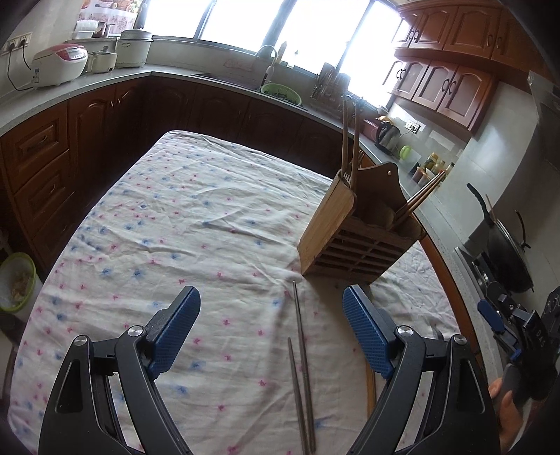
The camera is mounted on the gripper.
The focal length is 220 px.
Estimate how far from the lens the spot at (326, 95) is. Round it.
138 centimeters.
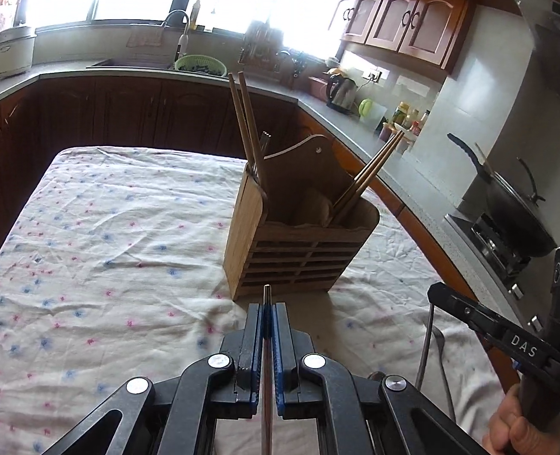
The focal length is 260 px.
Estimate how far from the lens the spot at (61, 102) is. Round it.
86 centimeters.
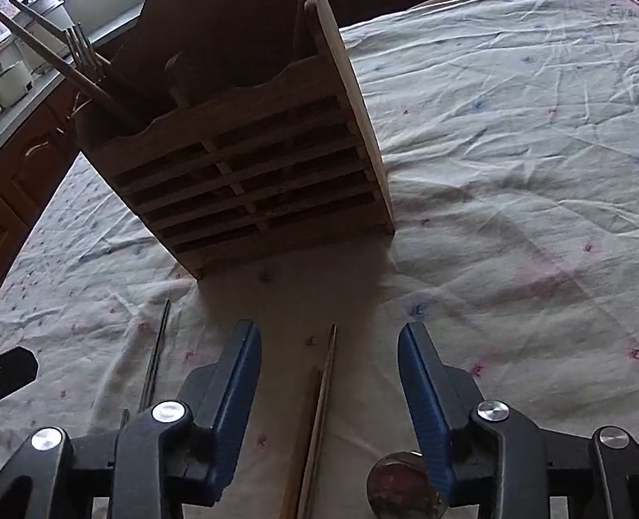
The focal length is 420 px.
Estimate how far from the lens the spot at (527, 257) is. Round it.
20 centimeters.
